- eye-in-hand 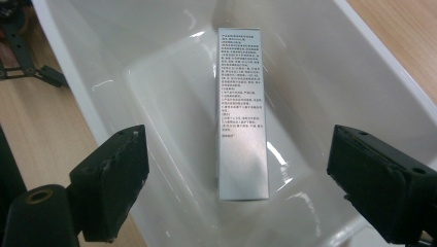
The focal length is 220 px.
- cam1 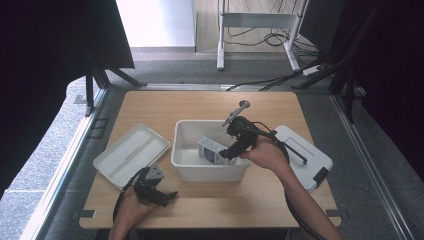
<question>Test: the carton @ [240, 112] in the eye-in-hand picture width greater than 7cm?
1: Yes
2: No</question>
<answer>2: No</answer>
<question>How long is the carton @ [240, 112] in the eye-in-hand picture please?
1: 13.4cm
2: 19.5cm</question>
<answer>1: 13.4cm</answer>
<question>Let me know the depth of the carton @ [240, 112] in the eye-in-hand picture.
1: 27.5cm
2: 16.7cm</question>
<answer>2: 16.7cm</answer>
